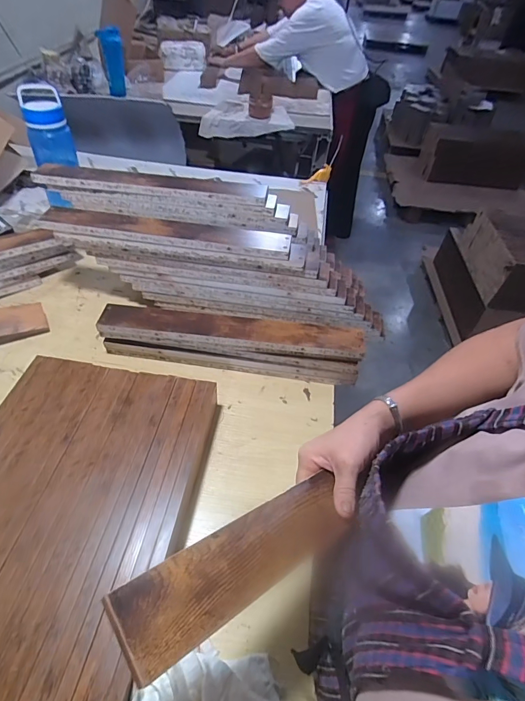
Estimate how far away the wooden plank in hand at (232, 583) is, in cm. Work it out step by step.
Opposite edges: (119, 647), (340, 517)
True span ≈ 21.2 cm
Apparent span = √((340 − 119)² + (647 − 517)²) = 256 px
Focal length ≈ 380 px
Distance from the camera = focal length × true span ÷ apparent span = 380 × 21.2 ÷ 256 = 31.5 cm
